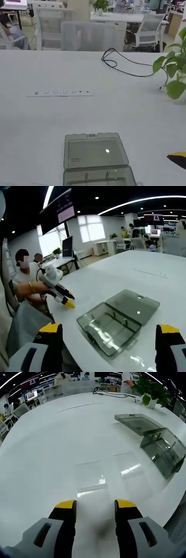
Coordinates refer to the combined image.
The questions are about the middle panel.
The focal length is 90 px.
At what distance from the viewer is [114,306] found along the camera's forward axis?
30.4cm

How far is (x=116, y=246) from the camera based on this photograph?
3.616 metres

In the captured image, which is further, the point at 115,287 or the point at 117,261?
the point at 117,261

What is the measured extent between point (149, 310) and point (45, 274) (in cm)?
39.6

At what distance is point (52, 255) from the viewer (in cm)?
319.8

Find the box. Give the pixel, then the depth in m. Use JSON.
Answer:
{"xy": [100, 322], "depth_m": 0.292}

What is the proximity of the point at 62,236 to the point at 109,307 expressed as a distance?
493.9 centimetres

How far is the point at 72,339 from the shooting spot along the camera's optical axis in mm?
253

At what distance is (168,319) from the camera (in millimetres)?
202

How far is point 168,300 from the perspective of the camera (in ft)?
0.878

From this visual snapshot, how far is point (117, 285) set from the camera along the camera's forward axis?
1.547 ft

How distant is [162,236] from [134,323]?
1.785 metres

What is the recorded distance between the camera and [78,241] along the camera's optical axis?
4.764 metres

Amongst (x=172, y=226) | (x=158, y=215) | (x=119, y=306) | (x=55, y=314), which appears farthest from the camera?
(x=172, y=226)

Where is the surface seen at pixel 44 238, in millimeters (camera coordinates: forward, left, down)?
(3916, 2523, -2027)

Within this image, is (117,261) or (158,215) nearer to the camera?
(117,261)

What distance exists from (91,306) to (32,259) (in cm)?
476.8

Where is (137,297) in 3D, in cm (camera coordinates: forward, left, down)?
(31.0, -16.5, 7.1)
